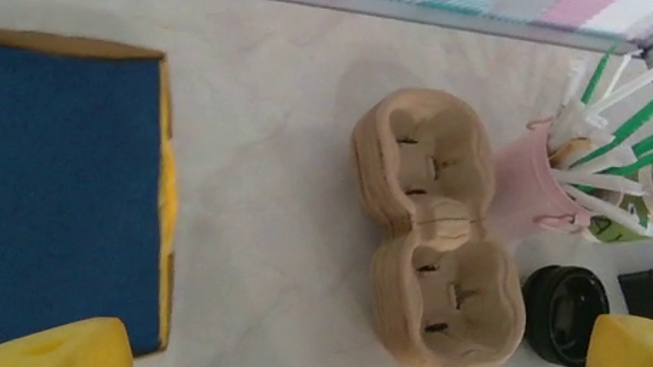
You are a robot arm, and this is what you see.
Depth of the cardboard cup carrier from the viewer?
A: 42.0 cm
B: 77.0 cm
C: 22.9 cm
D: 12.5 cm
A
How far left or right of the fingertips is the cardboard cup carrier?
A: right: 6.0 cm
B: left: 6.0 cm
A
